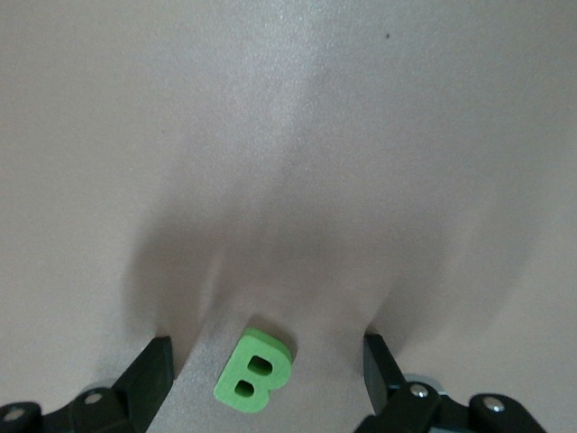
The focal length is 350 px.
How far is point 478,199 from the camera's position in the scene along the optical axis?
0.452ft

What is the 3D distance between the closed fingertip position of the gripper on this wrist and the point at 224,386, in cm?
3.0

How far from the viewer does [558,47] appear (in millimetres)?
130

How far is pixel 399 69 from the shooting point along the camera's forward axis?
0.431 ft

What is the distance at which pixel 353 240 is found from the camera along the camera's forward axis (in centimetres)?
14.0

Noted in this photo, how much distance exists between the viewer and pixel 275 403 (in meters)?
0.15

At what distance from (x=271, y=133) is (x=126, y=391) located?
10.3 centimetres

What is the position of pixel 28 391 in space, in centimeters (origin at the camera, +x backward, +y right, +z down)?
(-15.0, -11.4, 7.5)

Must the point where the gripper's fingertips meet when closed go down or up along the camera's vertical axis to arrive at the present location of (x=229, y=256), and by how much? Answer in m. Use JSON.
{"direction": "up", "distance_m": 0.044}

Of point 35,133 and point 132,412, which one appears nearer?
point 132,412

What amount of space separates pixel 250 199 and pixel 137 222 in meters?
0.05

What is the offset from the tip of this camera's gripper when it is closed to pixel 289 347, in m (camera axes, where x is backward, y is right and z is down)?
(0.017, 0.011, -0.005)

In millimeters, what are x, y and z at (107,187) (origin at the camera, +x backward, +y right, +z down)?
(-138, -73, -12)

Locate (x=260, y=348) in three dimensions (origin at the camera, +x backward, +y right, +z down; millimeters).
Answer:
(-138, -12, 52)

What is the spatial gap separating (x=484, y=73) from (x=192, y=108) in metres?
0.11

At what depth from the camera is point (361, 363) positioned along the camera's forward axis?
0.15 metres

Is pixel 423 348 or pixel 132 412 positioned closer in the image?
pixel 132 412

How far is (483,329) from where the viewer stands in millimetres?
145

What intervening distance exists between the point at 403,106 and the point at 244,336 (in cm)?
10.9

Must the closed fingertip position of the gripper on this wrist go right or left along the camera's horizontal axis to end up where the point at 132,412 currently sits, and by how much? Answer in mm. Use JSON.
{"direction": "left", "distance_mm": 41}

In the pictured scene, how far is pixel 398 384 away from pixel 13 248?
15.7cm

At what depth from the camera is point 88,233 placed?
14.1cm

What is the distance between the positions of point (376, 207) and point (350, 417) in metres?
0.09

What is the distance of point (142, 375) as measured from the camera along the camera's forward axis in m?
0.12

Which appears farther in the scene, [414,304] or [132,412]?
[414,304]
